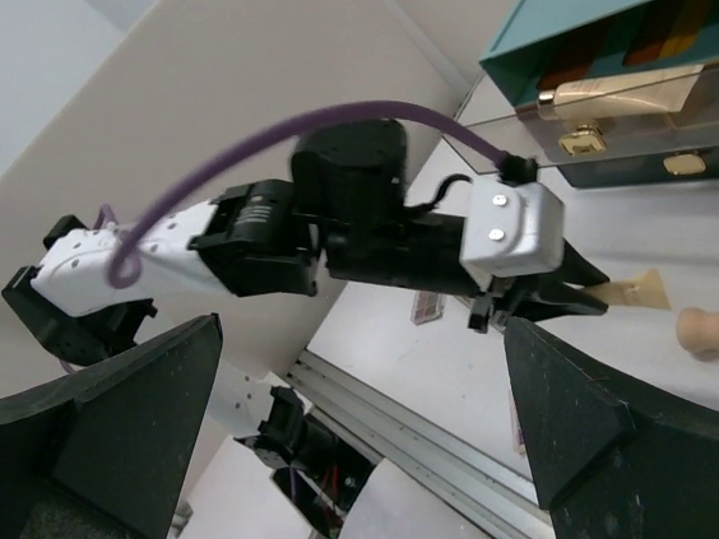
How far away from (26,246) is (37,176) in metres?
0.105

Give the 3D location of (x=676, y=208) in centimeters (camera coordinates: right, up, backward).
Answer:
(35.6, 6.9, -54.3)

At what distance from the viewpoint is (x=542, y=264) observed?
0.243m

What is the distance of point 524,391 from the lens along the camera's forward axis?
12.9cm

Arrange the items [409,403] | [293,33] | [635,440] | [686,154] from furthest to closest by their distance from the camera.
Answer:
[293,33]
[409,403]
[686,154]
[635,440]

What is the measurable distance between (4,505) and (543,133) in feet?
1.501

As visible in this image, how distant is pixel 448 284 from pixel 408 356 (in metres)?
0.407

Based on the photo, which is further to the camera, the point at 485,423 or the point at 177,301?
the point at 177,301

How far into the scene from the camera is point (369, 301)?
0.881 metres

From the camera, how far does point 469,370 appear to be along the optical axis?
0.625 m

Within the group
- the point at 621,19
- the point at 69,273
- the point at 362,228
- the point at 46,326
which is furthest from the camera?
the point at 621,19

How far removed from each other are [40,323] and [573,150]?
0.494 m

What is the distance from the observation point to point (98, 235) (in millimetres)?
426

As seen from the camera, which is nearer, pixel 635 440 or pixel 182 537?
pixel 635 440

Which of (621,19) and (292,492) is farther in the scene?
(292,492)

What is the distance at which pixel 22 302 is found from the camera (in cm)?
43.3

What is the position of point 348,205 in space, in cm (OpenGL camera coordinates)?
(-0.6, 3.8, -30.0)

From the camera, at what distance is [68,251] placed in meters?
0.424

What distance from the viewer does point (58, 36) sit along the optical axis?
6.247 feet

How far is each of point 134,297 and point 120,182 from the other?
1.503 feet

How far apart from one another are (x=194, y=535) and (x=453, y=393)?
533mm

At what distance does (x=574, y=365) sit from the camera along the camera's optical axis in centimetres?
9.9

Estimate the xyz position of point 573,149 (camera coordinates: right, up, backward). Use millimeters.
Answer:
(188, 105, -429)
